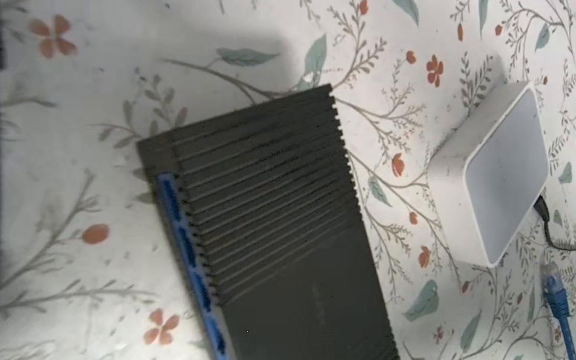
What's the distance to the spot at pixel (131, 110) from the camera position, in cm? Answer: 13.1 cm
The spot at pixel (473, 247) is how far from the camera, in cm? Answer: 23.9 cm
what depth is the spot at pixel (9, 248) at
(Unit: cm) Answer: 11.1 cm
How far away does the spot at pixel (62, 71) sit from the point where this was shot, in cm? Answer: 11.8 cm
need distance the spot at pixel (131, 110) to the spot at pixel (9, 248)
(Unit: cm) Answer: 5.2 cm
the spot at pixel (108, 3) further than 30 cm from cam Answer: no
